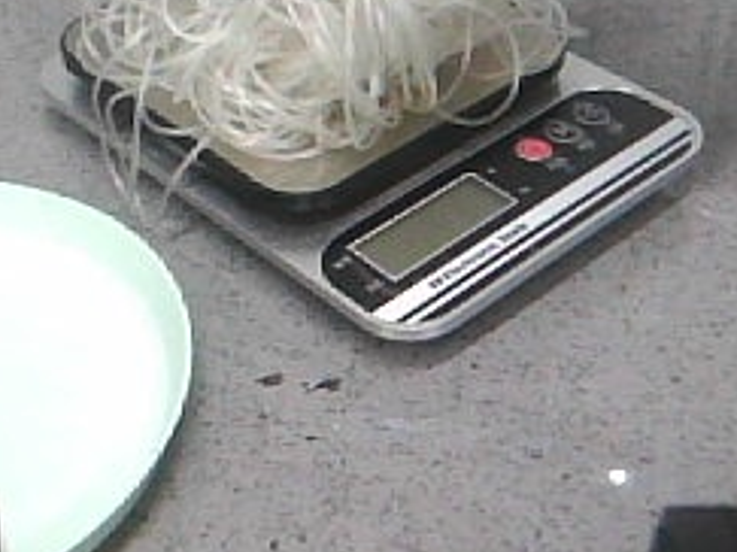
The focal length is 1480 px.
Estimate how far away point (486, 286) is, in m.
0.44
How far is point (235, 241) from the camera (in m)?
0.49
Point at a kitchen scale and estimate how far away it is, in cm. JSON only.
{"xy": [413, 228], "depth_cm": 45.9}
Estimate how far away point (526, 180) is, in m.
0.47
